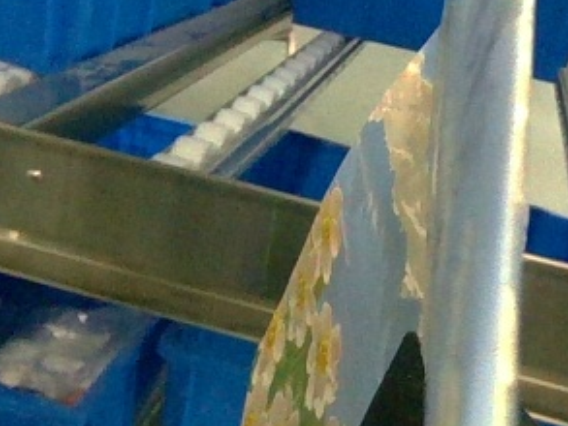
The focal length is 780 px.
Prompt: From where this photo was taken, how far away is the surface at (6, 409)? Answer in cm.
Response: It's about 84.3 cm away.

Prompt: What depth does the camera see the surface at (272, 413) at? Answer in cm.
Response: Roughly 18.6 cm from the viewpoint.

Prompt: Guess how far the surface at (49, 68) is from the lens. Answer in cm.
Response: It's 58.6 cm away.

Prompt: What's the as-the-crow-flies distance from the surface at (115, 119) to the surface at (6, 409)? Answer in cm.
Response: That's roughly 41.0 cm.

Prompt: Using depth, how far is the surface at (47, 215) from the surface at (49, 68)? Answer in cm.
Response: Somewhere around 16.0 cm.

Prompt: I want to know how far the surface at (320, 244) is from the camera. Answer in cm.
Response: 18.9 cm, roughly.

Prompt: i need the depth for the surface at (47, 215)
Answer in cm.
Response: Maybe 47.1 cm.

